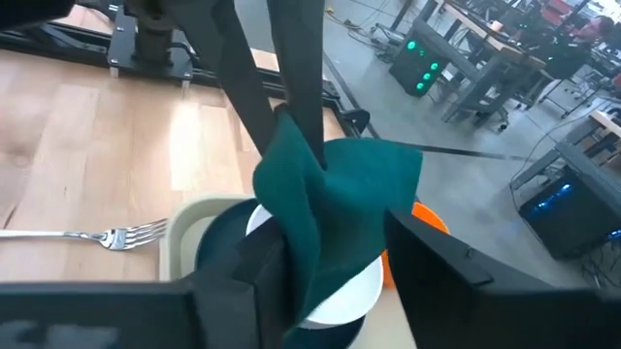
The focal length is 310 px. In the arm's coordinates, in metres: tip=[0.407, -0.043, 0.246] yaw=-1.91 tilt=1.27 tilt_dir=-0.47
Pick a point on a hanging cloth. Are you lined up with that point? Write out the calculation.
Hanging cloth: at (339, 194)
Spot straight below the gripper: (339, 225)
Error right in the picture ≈ -0.006 m
Error up in the picture ≈ 0.001 m
Picture right, in the arm's axes = (cos(yaw), sin(yaw)) = (cos(-1.91), sin(-1.91)) = (-0.333, -0.943)
Picture up, in the arm's axes = (-sin(yaw), cos(yaw)) = (0.943, -0.333)
Move = error right × picture right + error up × picture up = -0.006 × (-0.333, -0.943) + 0.001 × (0.943, -0.333) = (0.003, 0.005) m
Target = tip + move = (0.407, -0.043) + (0.003, 0.005) = (0.410, -0.038) m
Length of the move = √(0.003² + 0.005²) = 0.006 m
Lined up (within 0.02 m)? 0.006 < 0.02, so yes
